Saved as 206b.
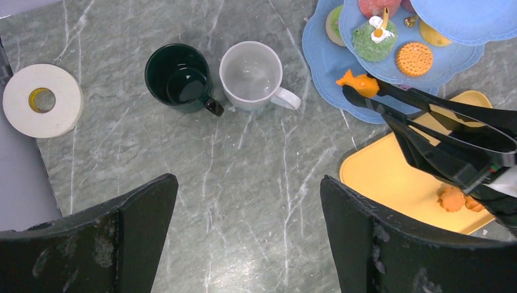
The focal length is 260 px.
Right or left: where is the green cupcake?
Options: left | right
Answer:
right
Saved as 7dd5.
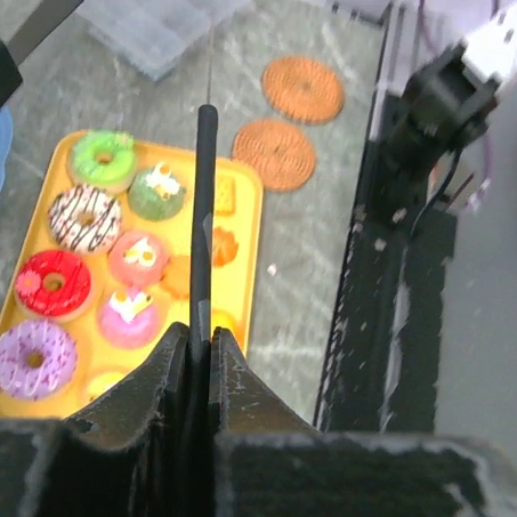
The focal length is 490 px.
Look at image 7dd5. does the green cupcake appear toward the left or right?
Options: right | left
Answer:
left
